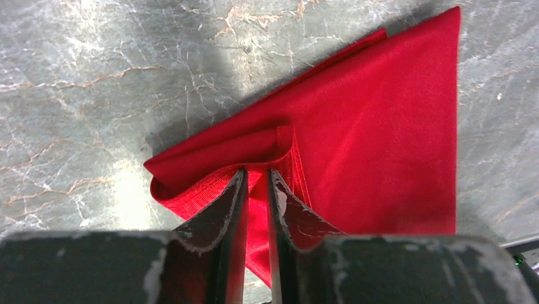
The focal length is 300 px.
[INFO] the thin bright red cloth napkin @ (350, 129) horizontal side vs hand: Right
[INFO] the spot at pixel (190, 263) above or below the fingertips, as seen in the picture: Below
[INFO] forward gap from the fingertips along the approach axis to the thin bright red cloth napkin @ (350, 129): 3.4 centimeters
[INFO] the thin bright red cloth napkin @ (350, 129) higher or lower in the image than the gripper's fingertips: Higher
